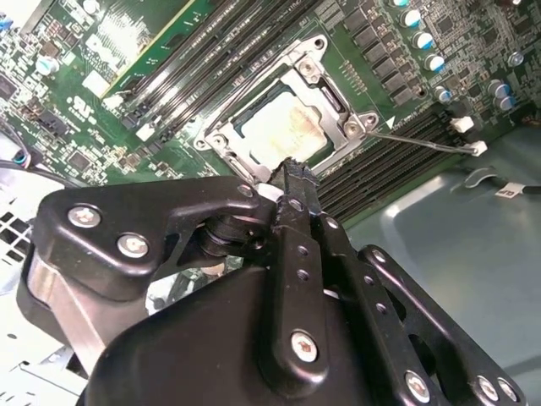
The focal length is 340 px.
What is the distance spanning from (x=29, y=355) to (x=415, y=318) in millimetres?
232

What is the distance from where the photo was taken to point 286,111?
0.199m

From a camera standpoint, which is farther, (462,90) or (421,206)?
(421,206)

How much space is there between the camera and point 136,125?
201 millimetres

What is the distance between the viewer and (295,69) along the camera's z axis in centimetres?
18.9

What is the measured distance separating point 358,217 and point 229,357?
0.200 meters

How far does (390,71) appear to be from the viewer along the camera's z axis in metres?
0.189

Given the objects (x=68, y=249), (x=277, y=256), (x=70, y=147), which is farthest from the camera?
(x=70, y=147)

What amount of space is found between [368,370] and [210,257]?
5.7 cm

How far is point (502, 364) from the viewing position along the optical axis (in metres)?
0.137

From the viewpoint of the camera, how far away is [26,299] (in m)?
0.075

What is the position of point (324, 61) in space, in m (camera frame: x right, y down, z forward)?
(0.031, -0.080, 0.190)

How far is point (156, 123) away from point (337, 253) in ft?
0.476

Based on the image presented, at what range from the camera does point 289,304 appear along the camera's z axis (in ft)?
0.232

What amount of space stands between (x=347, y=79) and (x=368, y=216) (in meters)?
0.101

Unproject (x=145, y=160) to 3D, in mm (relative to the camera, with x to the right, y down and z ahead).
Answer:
(-83, -28, 226)

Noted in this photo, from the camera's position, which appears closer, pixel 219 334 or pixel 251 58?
pixel 219 334

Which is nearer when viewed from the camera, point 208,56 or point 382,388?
point 382,388

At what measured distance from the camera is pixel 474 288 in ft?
0.541

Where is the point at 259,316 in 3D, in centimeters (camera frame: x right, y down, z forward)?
(-0.2, 2.5, 7.2)

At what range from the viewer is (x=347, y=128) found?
0.205m

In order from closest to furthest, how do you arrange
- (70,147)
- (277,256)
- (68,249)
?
1. (68,249)
2. (277,256)
3. (70,147)

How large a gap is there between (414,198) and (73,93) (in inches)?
9.14
